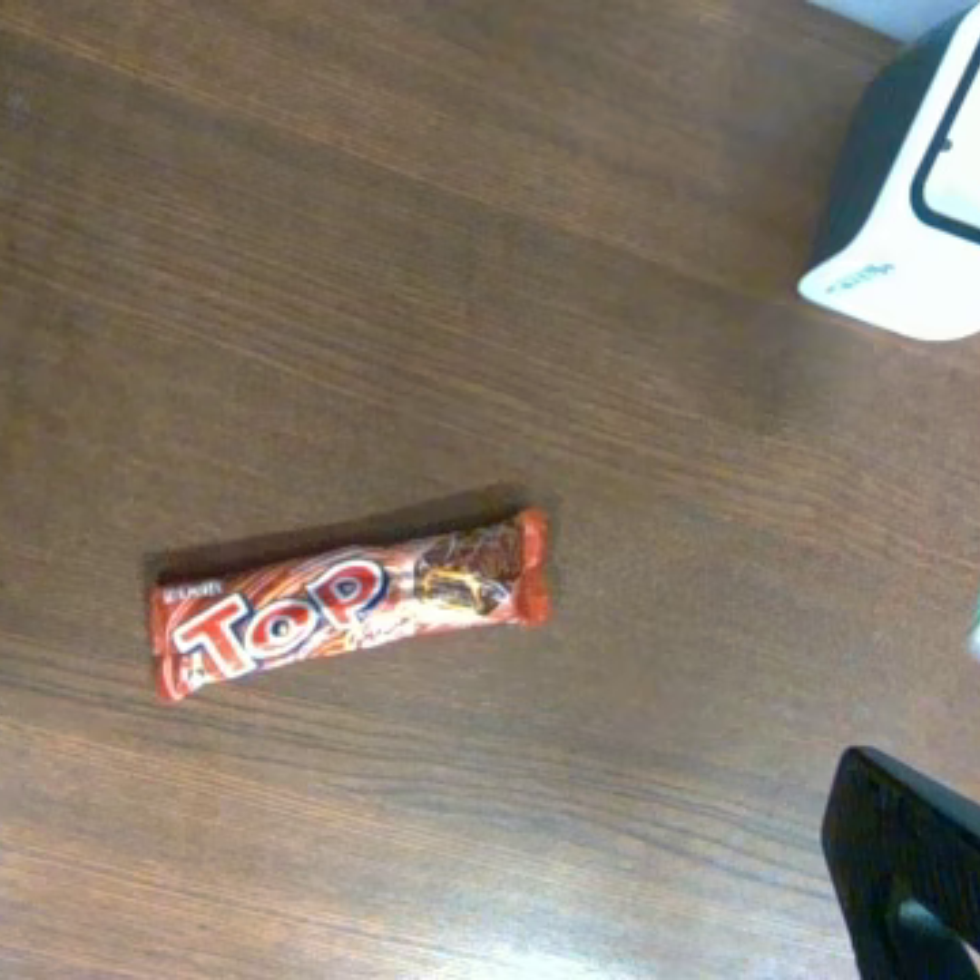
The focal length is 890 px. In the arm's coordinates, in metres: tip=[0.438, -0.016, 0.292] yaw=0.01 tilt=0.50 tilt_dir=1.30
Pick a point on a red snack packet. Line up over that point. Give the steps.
Red snack packet: pixel (319, 608)
Where the gripper would land: (293, 586)
Offset right in the image ≈ 0.011 m
Offset up in the image ≈ -0.009 m
Image right, in the arm's axes = (cos(yaw), sin(yaw)) = (cos(0.01), sin(0.01)) = (1.000, 0.010)
Image up, in the arm's axes = (-sin(yaw), cos(yaw)) = (-0.010, 1.000)
Move = offset right × image right + offset up × image up = 0.011 × (1.000, 0.010) + (-0.009) × (-0.010, 1.000) = (0.011, -0.009) m
New position = tip + move = (0.438, -0.016) + (0.011, -0.009) = (0.449, -0.025) m
Distance to move = √(0.011² + (-0.009)²) = 0.014 m
Lined up before the move (within 0.02 m)? 0.014 < 0.02, so yes
